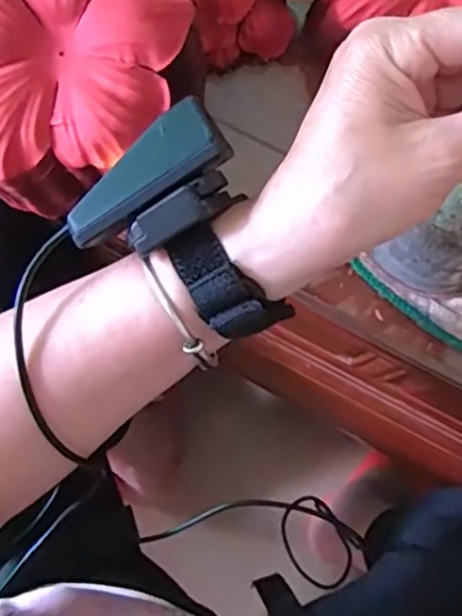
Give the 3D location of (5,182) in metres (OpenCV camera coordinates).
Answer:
(-0.111, -0.062, 0.306)

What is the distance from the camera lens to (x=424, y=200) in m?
0.23

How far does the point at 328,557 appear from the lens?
812 mm

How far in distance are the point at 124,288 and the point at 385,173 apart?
110 mm

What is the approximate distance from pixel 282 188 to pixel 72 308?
0.329 feet

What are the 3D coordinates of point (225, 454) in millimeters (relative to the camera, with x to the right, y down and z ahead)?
(-9, 195, 901)

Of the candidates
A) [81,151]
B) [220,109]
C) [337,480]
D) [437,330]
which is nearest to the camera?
[81,151]

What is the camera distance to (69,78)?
0.31 meters

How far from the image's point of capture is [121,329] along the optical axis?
0.26 meters

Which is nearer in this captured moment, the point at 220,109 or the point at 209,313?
the point at 209,313

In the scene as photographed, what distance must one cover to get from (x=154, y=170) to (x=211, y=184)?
0.074 feet

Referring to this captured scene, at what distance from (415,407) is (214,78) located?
315 mm

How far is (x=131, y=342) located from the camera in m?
0.26

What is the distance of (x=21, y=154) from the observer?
0.30 metres

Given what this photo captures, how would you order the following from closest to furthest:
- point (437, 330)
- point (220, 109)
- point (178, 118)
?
point (178, 118) → point (437, 330) → point (220, 109)

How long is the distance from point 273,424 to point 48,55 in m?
0.67

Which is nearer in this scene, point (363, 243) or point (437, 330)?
point (363, 243)

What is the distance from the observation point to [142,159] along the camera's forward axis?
24.3 centimetres

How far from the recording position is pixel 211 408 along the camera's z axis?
90.3cm

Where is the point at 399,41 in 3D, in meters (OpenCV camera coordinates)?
(0.059, -0.094, 0.225)

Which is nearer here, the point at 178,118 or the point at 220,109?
the point at 178,118

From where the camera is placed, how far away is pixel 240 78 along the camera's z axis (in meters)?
0.41

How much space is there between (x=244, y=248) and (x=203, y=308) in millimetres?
29
